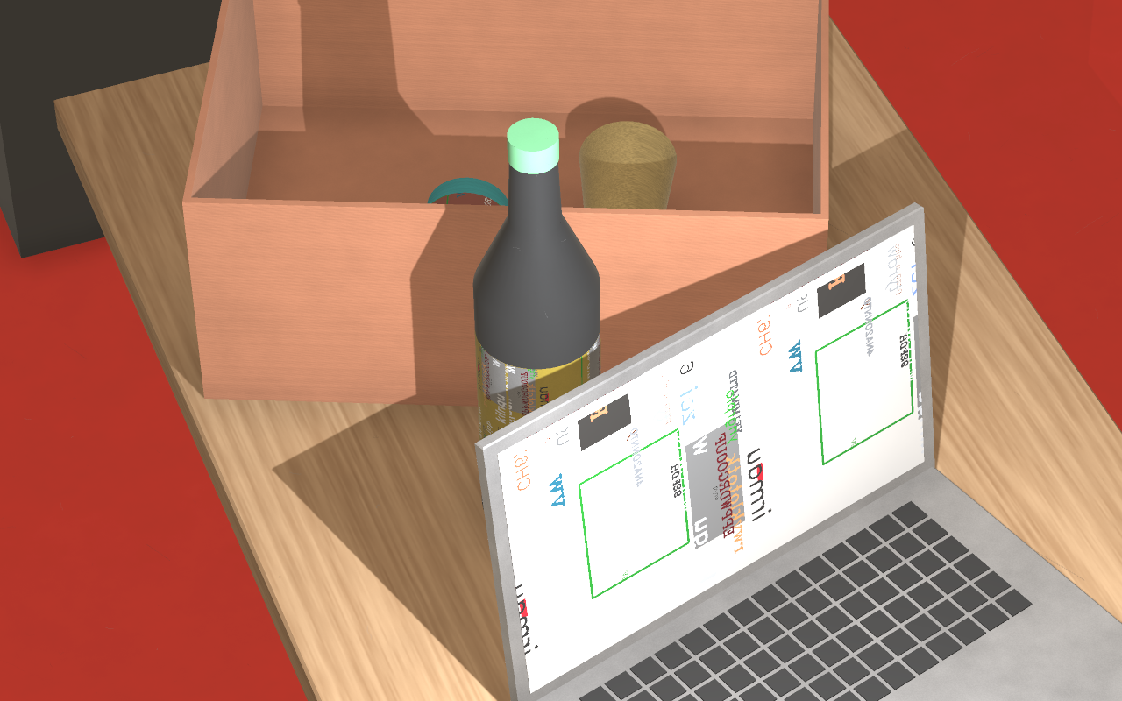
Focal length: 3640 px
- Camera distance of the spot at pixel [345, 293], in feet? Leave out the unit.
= 7.6
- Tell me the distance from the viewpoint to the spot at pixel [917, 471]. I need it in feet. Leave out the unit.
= 7.5
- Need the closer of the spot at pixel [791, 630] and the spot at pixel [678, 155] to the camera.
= spot at pixel [791, 630]
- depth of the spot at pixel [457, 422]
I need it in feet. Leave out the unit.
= 7.7
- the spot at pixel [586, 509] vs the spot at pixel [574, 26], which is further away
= spot at pixel [574, 26]
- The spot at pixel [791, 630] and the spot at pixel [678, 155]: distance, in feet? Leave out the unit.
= 1.5
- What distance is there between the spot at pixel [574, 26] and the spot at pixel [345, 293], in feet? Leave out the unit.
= 1.1
